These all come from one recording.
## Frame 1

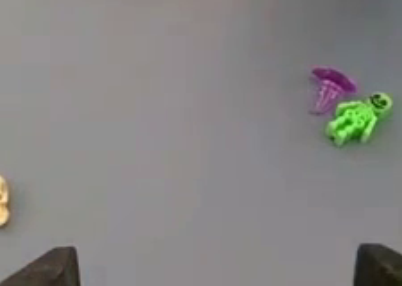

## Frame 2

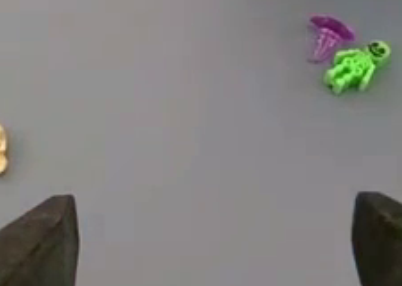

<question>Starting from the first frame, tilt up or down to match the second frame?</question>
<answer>Down.</answer>
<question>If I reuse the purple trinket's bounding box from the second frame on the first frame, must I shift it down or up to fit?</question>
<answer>Down.</answer>
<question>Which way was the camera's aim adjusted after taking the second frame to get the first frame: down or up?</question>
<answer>Up.</answer>
